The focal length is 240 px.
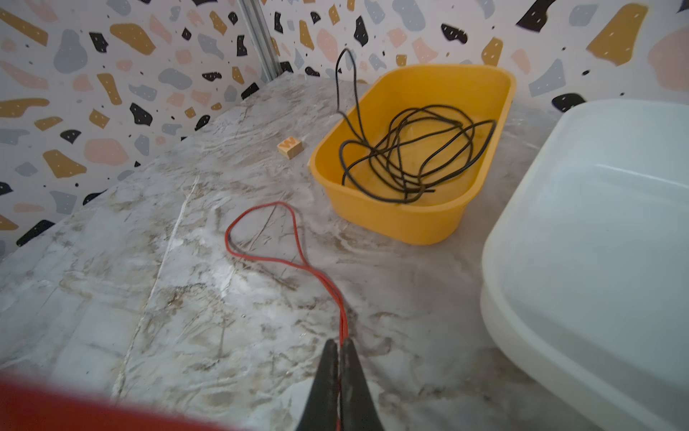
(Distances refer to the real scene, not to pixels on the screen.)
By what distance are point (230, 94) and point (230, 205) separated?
1.310ft

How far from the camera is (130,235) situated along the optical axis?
0.34 meters

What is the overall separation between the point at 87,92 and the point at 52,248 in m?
0.26

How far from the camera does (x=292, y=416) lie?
175 millimetres

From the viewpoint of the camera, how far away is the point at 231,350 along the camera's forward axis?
21.3 centimetres

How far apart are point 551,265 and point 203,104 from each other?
67.8 cm

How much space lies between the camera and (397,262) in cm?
23.2

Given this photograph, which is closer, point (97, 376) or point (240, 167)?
point (97, 376)

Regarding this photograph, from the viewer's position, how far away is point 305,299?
0.749 ft

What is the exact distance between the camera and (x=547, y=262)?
0.663 ft

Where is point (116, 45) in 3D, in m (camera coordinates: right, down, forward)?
(-0.401, -0.282, 0.437)

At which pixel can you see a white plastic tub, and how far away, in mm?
[596,223], 213 mm

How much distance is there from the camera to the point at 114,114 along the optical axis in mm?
465

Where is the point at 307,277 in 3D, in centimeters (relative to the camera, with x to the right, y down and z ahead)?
(-3.1, 6.0, 24.2)

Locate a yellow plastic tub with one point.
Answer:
[410, 223]

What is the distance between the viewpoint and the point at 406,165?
30.7 centimetres

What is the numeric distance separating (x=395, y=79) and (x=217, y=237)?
31.4 cm

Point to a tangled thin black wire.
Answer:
(410,156)

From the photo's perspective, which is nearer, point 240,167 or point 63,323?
point 63,323

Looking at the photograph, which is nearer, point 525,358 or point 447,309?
point 525,358
